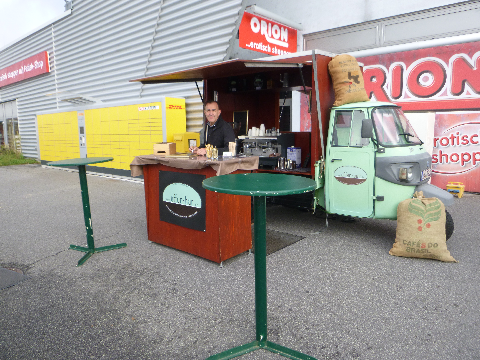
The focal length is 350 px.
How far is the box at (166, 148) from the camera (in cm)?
465.1
